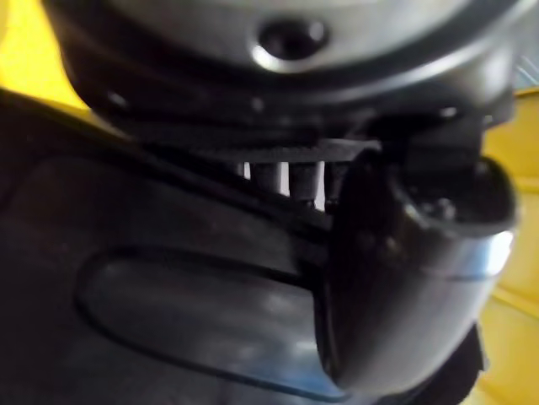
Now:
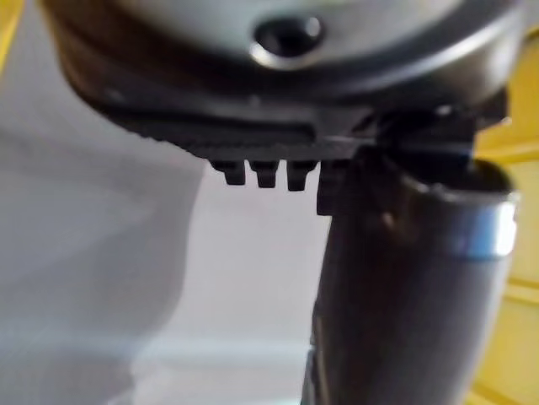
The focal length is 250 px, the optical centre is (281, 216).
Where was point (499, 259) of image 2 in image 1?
on the gripper
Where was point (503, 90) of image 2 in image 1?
on the gripper
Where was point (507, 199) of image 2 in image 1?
moved
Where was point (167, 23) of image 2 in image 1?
on the gripper
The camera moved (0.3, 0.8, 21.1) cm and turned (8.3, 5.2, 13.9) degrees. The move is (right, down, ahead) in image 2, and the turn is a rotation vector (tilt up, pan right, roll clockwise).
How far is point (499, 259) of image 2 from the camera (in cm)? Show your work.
In image 1: it moves with the camera, so can't triangulate
Depth by eye ≈ 4.2 cm
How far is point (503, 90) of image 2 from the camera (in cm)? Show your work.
In image 1: it moves with the camera, so can't triangulate
Depth by eye ≈ 4.7 cm
